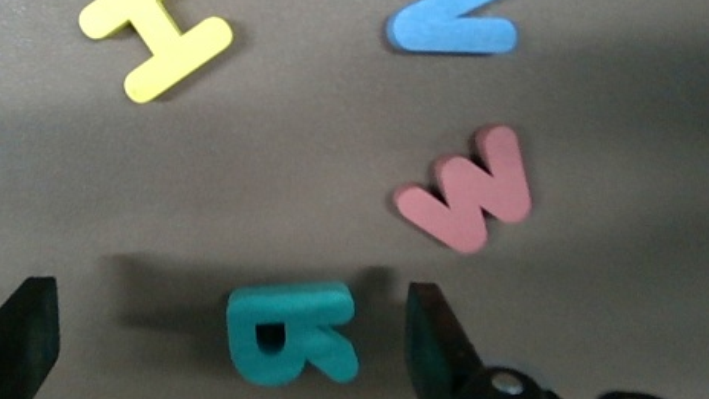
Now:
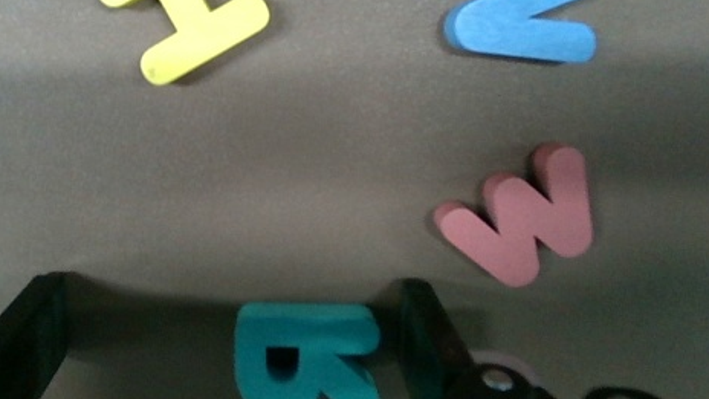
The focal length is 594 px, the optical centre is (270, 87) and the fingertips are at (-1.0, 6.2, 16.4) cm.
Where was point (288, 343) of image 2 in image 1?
[275, 320]
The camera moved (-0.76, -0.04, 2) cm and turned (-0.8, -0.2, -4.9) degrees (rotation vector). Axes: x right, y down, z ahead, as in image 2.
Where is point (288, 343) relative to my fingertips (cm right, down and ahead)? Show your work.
In image 1: (275, 320)
Lens distortion: small
With the camera's turn undone = (275, 320) rotated by (0.8, 0.2, 4.9) degrees = (258, 310)
Parallax in y = 310 − 343 = -33 px
Pixels from centre = 310 − 87 = 223 px
Depth = (focal length × move down − pixels from centre × move ahead) ÷ parallax = (594 × (-0.04) − 223 × 2) ÷ (-33) = (-23.76 − 446) ÷ (-33) = -469.76 ÷ (-33) = 14.2 cm
Right of the camera = (x − centre x) × depth ÷ focal length = (288 − 270) × 14.2 ÷ 594 = 0.4 cm
Down from the camera = (y − centre y) × depth ÷ focal length = (343 − 87) × 14.2 ÷ 594 = 6.1 cm
Offset = (right, down, depth) − fingertips = (0.4, 6.1, 14.2) − (-1.0, 6.2, 16.4) = (1.4, -0.1, -2.2) cm
If I closed now, would that point be between the fingertips? yes
